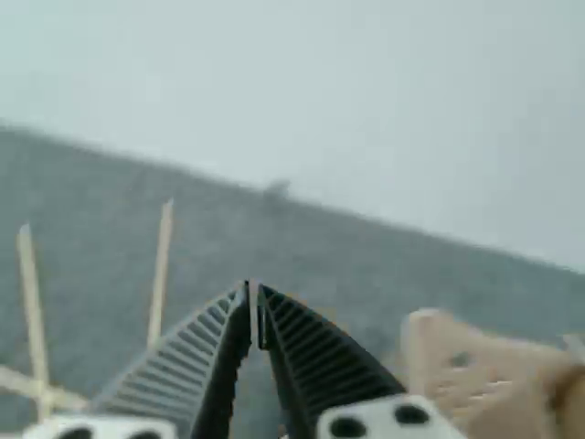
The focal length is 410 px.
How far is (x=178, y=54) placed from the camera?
1.343ft

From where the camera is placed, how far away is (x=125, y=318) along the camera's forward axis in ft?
1.047

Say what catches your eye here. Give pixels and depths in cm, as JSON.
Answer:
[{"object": "pale wall", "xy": [366, 91], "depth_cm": 43.5}]

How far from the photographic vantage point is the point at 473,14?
384 millimetres

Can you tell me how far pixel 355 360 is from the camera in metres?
0.092

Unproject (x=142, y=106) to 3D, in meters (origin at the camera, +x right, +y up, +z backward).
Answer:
(-0.161, 0.124, -0.446)

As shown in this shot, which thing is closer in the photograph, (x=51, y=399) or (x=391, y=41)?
(x=51, y=399)

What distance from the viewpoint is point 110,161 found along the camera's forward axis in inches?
17.67

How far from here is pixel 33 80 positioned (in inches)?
16.73

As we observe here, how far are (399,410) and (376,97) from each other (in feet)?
1.334

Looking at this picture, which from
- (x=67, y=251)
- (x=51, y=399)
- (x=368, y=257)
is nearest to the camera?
(x=51, y=399)

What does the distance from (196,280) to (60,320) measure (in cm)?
10.8

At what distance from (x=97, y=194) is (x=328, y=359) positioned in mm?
379

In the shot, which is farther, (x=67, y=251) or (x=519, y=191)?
(x=519, y=191)

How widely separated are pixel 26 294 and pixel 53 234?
6.5cm

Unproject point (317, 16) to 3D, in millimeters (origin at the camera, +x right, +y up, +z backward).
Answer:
(24, 191, -387)

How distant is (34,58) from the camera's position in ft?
1.345

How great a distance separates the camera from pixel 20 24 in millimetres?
386
